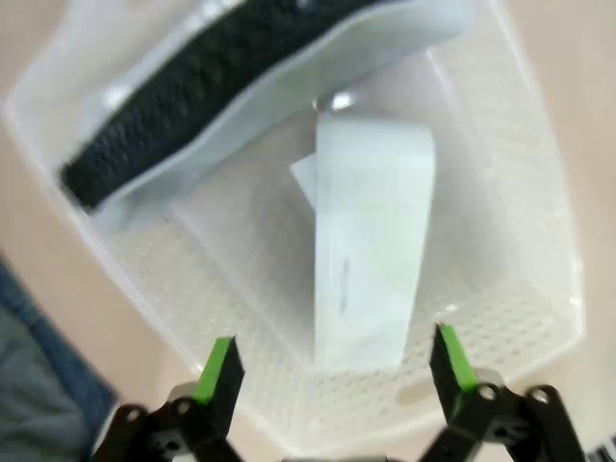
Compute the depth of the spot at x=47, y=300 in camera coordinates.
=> That's 272 mm.
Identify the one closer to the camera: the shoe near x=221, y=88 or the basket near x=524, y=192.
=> Closer: the shoe
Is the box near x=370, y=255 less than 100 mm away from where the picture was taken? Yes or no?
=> no
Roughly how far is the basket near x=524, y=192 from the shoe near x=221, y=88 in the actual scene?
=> 210 mm or so.
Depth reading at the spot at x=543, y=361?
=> The camera is 178 mm from the spot at x=543, y=361.
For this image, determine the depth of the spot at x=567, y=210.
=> I'd say 214 mm.
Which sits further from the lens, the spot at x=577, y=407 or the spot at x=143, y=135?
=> That's the spot at x=577, y=407.
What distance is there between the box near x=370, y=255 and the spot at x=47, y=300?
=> Around 311 mm.
